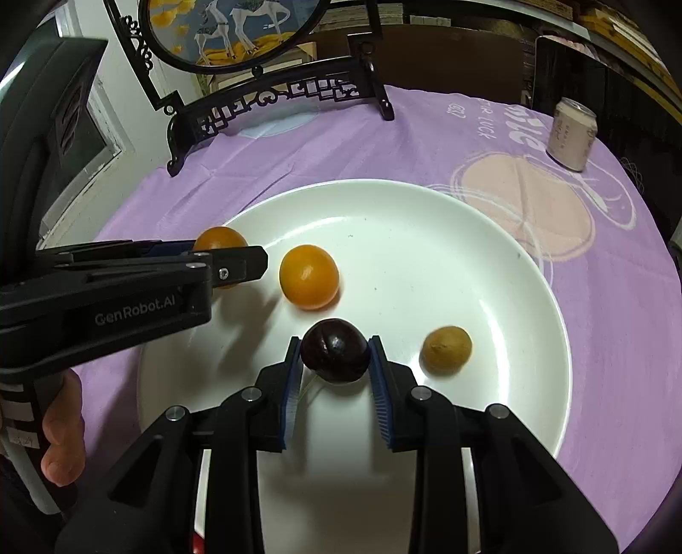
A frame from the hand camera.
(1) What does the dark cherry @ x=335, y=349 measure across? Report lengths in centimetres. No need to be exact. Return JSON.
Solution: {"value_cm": 3}
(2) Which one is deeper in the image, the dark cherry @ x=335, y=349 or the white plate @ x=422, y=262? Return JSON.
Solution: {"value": "white plate"}
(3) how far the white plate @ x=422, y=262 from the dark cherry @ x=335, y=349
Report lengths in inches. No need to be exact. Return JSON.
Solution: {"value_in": 4}
